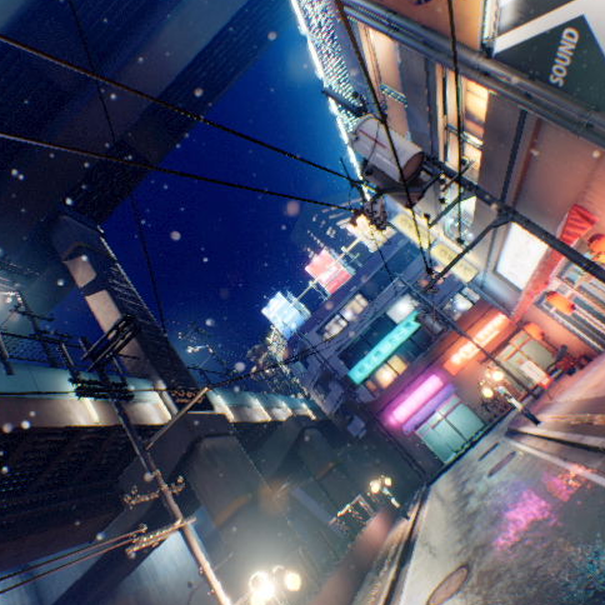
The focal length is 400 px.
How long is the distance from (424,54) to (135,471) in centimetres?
1824

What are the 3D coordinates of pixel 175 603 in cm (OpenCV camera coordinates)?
(-696, 1635, 2203)

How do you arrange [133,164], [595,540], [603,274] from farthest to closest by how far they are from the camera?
[603,274] > [595,540] > [133,164]

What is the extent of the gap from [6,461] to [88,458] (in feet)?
11.9

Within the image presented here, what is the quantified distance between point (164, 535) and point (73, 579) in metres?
12.5

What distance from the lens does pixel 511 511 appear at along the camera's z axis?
954cm

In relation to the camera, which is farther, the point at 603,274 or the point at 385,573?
the point at 385,573

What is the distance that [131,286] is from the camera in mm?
23936

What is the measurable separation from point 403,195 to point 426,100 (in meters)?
4.50

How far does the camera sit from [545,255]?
12768 mm

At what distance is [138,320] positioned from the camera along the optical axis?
69.0 feet

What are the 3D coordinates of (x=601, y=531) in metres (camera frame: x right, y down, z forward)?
(4.11, 3.15, 5.77)

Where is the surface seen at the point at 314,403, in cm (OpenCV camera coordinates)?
(113, 1021, 4121)

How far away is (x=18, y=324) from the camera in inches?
1007

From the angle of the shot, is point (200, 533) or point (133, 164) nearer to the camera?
point (133, 164)

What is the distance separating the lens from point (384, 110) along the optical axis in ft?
50.0

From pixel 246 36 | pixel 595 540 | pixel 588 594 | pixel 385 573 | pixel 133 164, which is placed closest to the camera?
pixel 133 164

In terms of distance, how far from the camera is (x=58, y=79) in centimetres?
1962

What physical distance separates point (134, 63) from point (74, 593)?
2554 centimetres

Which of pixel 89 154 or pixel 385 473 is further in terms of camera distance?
pixel 385 473

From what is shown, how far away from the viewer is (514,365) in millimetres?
33297

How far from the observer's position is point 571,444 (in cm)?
1002

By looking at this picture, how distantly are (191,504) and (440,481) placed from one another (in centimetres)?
1536
